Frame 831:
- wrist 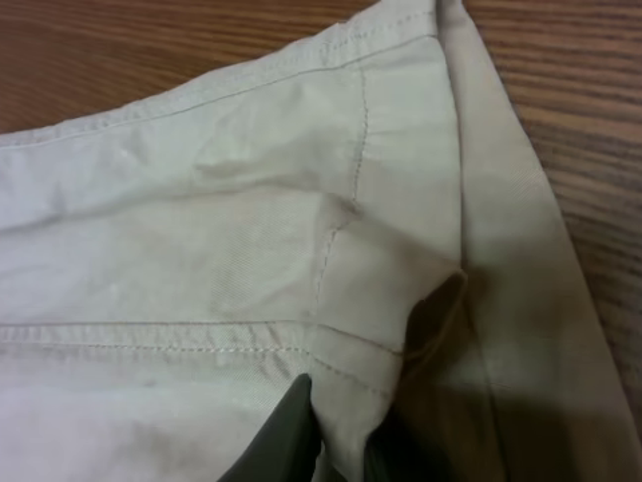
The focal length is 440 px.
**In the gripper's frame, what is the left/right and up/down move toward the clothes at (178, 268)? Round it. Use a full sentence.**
Along its own axes, the gripper should go toward the clothes at (178, 268) by 0.05 metres to the left and 0.00 metres up.

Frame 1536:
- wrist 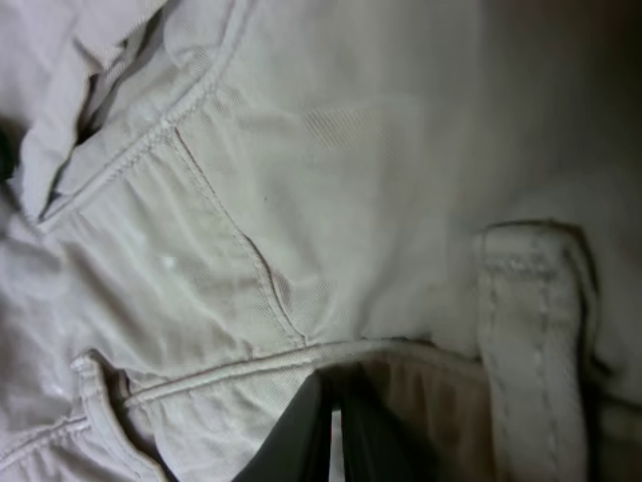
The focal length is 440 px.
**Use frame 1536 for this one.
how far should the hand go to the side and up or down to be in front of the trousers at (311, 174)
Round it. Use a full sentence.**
Centering the claw on the trousers at (311, 174) means moving it 0.01 metres to the left and 0.04 metres up.

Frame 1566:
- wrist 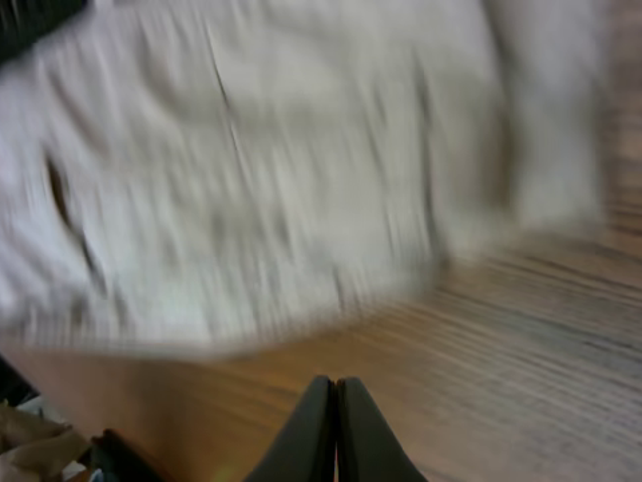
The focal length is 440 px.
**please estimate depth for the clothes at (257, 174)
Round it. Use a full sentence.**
The camera sees the clothes at (257, 174) at a depth of 0.24 metres.

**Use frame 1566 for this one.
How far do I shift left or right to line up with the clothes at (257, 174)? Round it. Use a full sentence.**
Lining my fingers up with the clothes at (257, 174) takes a sideways move of 0.04 metres to the left.

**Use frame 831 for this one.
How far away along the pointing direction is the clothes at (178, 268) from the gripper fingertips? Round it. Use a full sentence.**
The remaining forward travel before the fingers are even with the clothes at (178, 268) is 0.06 metres.

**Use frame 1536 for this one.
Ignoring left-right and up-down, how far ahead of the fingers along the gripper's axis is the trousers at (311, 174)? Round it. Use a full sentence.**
Ignoring sideways offset, the trousers at (311, 174) are ahead of the fingertips along the gripper's axis by 0.02 metres.

